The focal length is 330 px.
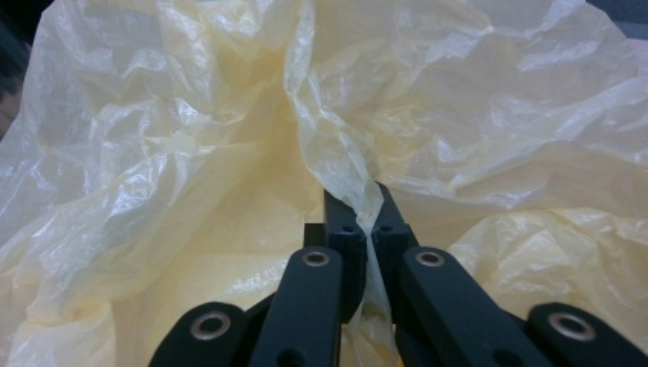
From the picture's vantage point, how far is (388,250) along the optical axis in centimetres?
8.3
